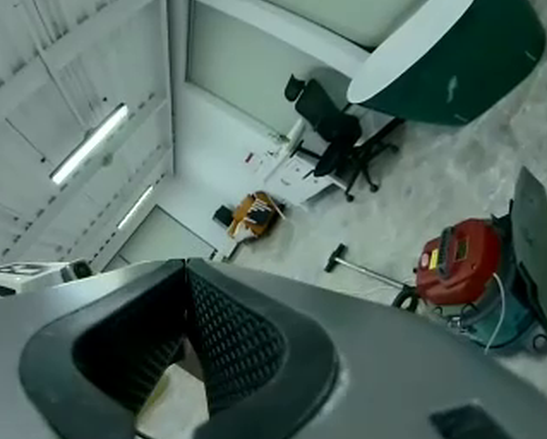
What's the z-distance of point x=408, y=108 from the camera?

Roughly 1526 mm.

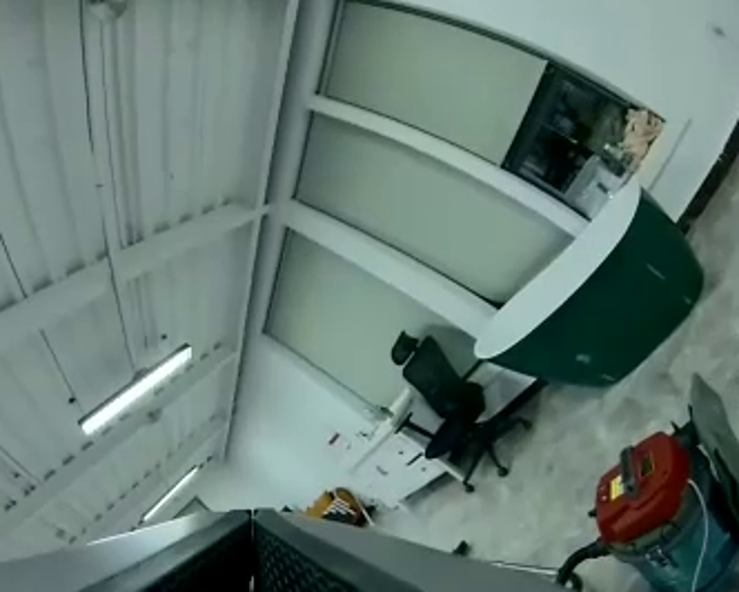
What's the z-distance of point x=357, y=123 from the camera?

Roughly 2400 mm.

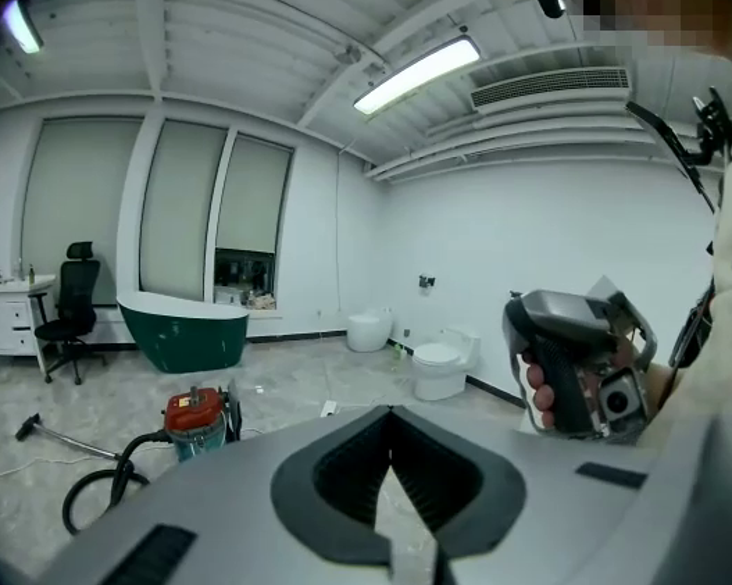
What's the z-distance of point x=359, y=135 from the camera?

Roughly 2484 mm.

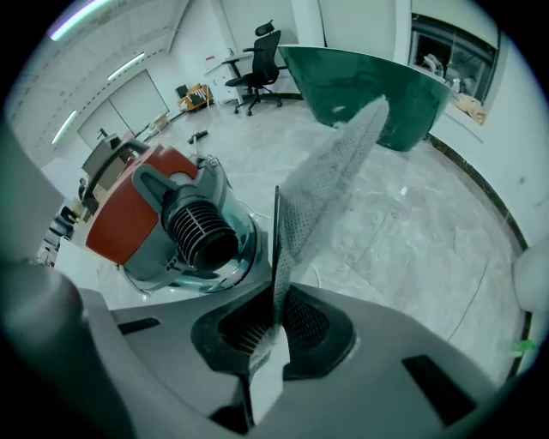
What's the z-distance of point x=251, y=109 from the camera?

Roughly 1434 mm.

